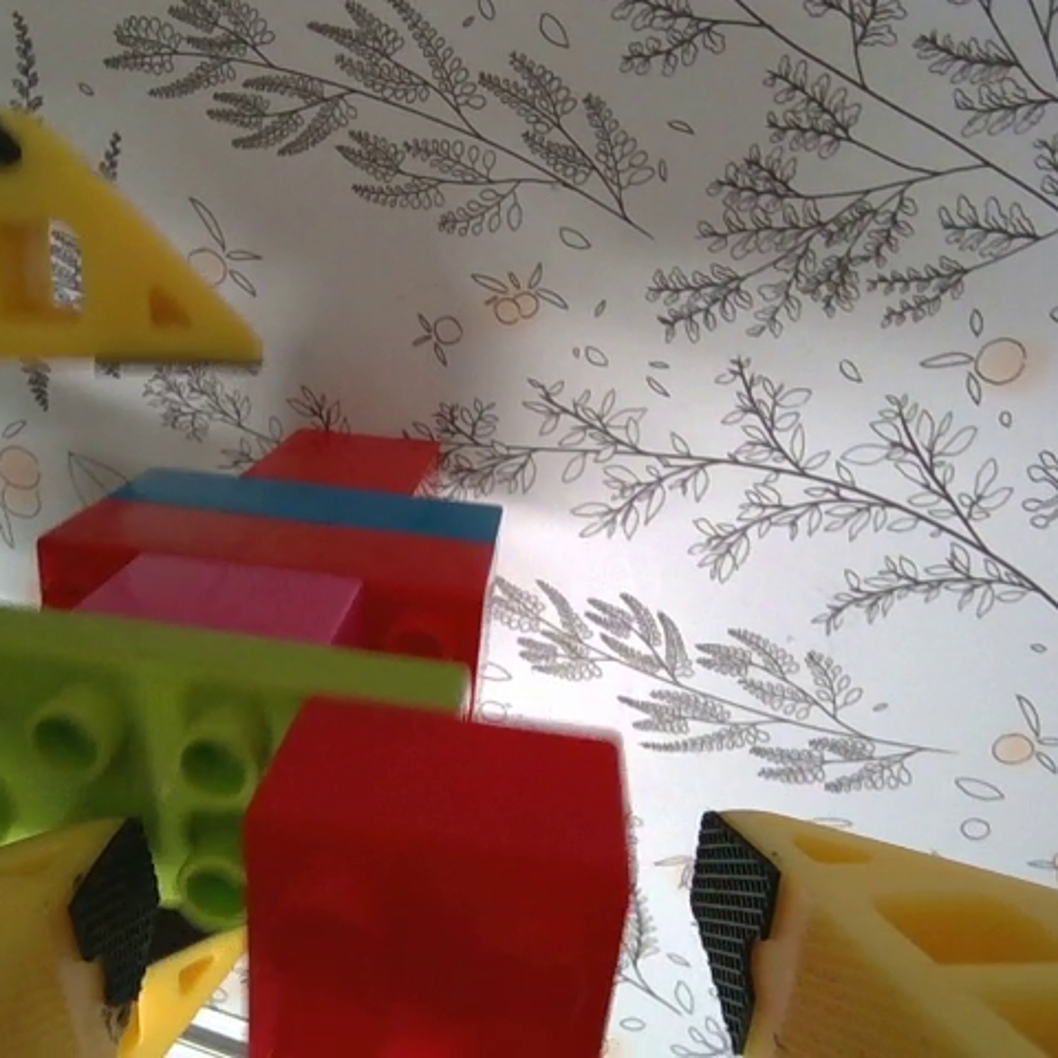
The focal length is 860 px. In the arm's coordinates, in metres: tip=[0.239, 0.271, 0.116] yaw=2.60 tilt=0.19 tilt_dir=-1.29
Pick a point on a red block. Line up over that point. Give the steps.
Red block: at (439, 887)
Spot straight below the gripper: (425, 856)
Offset right in the picture ~ 0.003 m
Offset up in the picture ~ 0.010 m, ignoring height (the point only appears below the landing spot because of the viewpoint)
Picture right, in the arm's axes = (cos(yaw), sin(yaw)) = (cos(2.60), sin(2.60)) = (-0.857, 0.516)
Picture up, in the arm's axes = (-sin(yaw), cos(yaw)) = (-0.516, -0.857)
Move = offset right * picture right + offset up * picture up = 0.003 * (-0.857, 0.516) + 0.010 * (-0.516, -0.857) = (-0.008, -0.007) m
Target = tip + move = (0.239, 0.271) + (-0.008, -0.007) = (0.231, 0.264) m
Distance to move = sqrt((-0.008)**2 + (-0.007)**2) = 0.011 m
Lined up before moving (within 0.02 m)? 0.011 < 0.02, so yes
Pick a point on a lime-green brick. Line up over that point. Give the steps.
Lime-green brick: at (38, 721)
Spot straight below the gripper: (425, 856)
Offset right in the picture ~ -0.041 m
Offset up in the picture ~ 0.016 m
Picture right, in the arm's axes = (cos(yaw), sin(yaw)) = (cos(2.60), sin(2.60)) = (-0.857, 0.516)
Picture up, in the arm's axes = (-sin(yaw), cos(yaw)) = (-0.516, -0.857)
Move = offset right * picture right + offset up * picture up = -0.041 * (-0.857, 0.516) + 0.016 * (-0.516, -0.857) = (0.027, -0.035) m
Target = tip + move = (0.239, 0.271) + (0.027, -0.035) = (0.266, 0.236) m
Distance to move = sqrt(0.027**2 + (-0.035)**2) = 0.044 m
Lined up before moving (within 0.02 m)? 0.044 >= 0.02, so no
